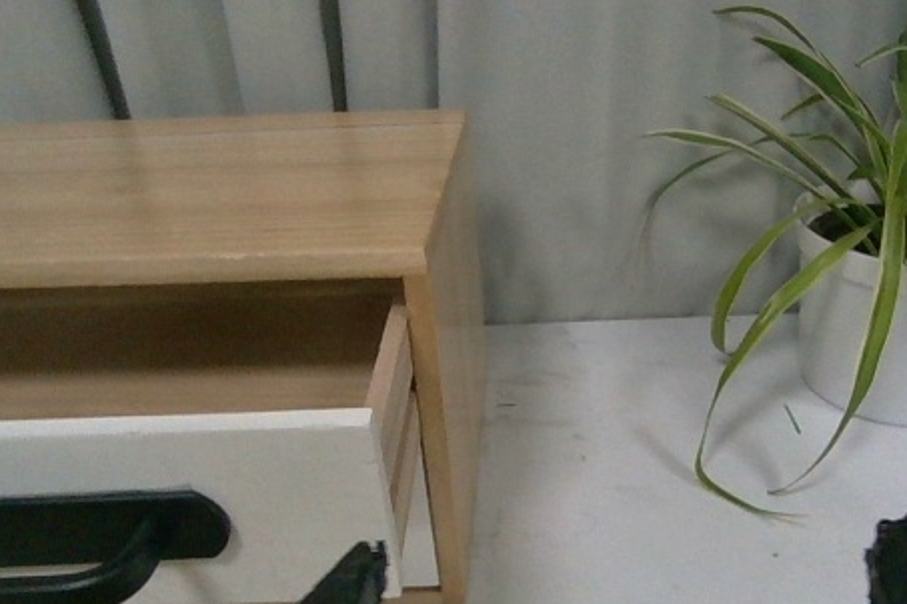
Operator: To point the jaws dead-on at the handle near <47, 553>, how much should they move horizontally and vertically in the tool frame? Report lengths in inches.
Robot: 6.7 inches left; 4.7 inches down
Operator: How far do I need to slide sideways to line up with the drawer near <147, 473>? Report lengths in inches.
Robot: 5.2 inches left
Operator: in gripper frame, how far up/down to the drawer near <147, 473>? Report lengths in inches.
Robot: 3.5 inches down
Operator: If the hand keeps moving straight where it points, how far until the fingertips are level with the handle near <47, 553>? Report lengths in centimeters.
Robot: about 12.5 centimeters
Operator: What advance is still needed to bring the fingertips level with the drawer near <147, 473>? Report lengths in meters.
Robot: about 0.131 meters
